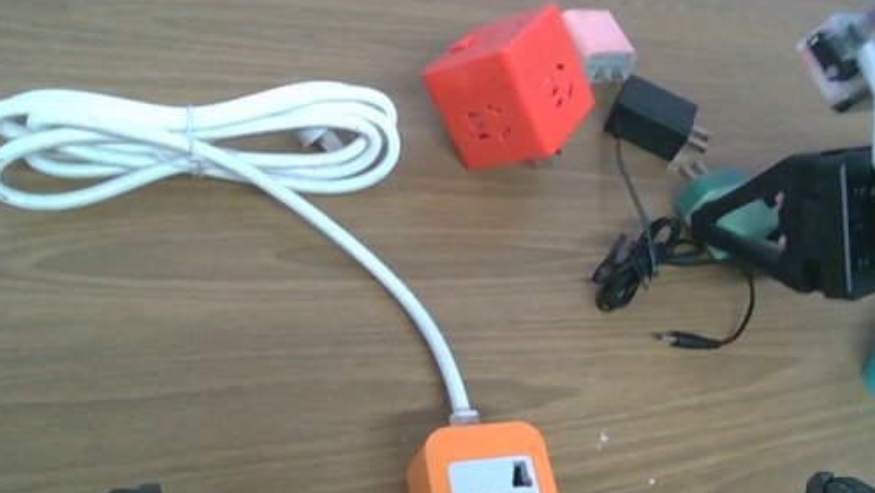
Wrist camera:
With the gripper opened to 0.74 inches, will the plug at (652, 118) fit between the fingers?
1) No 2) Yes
1)
